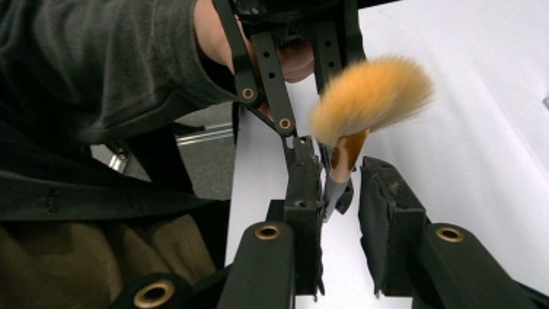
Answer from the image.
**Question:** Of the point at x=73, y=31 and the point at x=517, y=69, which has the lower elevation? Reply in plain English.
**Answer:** It's the point at x=517, y=69.

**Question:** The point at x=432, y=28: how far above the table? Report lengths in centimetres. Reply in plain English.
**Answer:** Its height is 0.0 cm.

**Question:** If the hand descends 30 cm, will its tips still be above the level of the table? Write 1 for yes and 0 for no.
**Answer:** 0

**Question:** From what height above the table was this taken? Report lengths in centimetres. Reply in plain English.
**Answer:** It's 23.4 cm up.

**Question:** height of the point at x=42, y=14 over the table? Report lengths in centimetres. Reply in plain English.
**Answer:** It's 14.3 cm up.

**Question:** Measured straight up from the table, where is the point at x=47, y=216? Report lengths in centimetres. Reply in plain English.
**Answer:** Its height is 2.0 cm.

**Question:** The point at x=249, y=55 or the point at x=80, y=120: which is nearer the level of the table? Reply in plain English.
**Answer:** It's the point at x=80, y=120.

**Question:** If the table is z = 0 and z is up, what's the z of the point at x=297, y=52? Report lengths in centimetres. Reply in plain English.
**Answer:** It's 13.0 cm up.

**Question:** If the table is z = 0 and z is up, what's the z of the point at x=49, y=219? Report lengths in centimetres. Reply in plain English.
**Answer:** Its height is 1.8 cm.

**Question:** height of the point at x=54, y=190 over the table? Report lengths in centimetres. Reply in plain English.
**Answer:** Its height is 1.9 cm.

